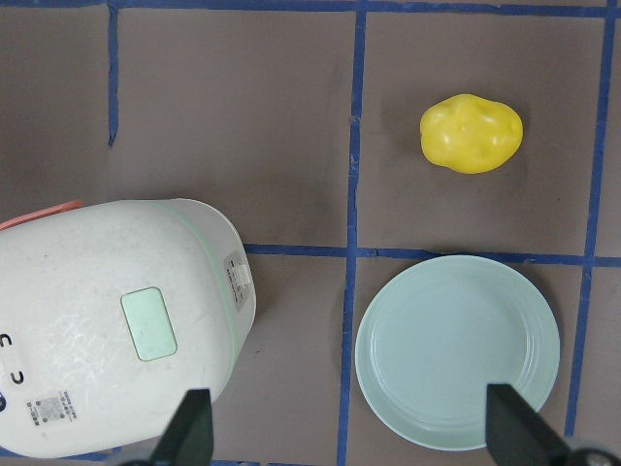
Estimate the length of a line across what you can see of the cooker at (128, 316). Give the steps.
Physical span ≈ 16.5 cm
Opposite edges: (128, 200), (128, 444)
Span in pixels = 444 - 200 = 244 px
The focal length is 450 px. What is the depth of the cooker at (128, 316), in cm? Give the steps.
Depth = focal length * physical span / span in pixels = 450 * 16.5 / 244 = 30.4 cm
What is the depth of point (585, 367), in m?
0.464
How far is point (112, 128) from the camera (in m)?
0.455
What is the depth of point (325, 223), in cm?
45.8
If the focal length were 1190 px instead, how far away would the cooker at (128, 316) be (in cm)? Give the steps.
Depth = focal length * physical span / span in pixels = 1190 * 16.5 / 244 = 80.5 cm
